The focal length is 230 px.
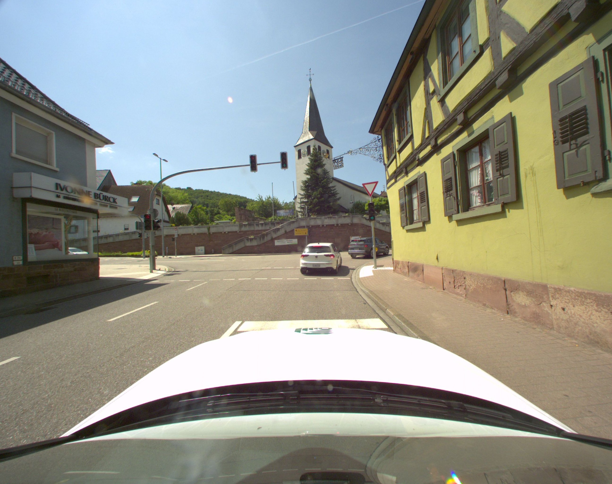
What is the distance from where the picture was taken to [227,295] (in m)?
6.76

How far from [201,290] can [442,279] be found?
7.33 m

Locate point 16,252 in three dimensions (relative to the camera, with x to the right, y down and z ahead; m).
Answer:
(-9.54, 0.39, 7.44)

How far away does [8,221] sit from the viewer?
286 inches

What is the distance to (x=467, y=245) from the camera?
16.2ft

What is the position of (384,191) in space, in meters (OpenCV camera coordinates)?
(3.61, -2.36, 11.22)

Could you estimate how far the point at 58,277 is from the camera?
341 inches

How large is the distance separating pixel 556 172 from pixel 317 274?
850 cm

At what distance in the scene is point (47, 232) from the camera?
8.81 metres

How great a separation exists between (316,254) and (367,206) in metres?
33.5

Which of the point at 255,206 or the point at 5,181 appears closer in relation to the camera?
the point at 5,181

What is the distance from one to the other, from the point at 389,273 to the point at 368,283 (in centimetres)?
183

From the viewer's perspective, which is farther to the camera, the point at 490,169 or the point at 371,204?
the point at 371,204

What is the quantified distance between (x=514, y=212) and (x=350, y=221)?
3124 centimetres

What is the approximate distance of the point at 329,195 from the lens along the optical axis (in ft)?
137

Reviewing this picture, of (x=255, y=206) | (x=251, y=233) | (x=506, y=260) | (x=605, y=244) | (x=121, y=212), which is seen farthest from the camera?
(x=255, y=206)

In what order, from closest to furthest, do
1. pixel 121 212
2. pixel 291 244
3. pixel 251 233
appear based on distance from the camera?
pixel 121 212 < pixel 291 244 < pixel 251 233

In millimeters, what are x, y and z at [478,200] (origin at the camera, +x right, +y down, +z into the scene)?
(3525, -838, 4812)

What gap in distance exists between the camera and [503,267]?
3991 mm

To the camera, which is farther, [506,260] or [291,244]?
[291,244]

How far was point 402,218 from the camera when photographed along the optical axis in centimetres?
829

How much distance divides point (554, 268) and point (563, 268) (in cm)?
11

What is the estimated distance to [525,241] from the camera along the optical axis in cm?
350
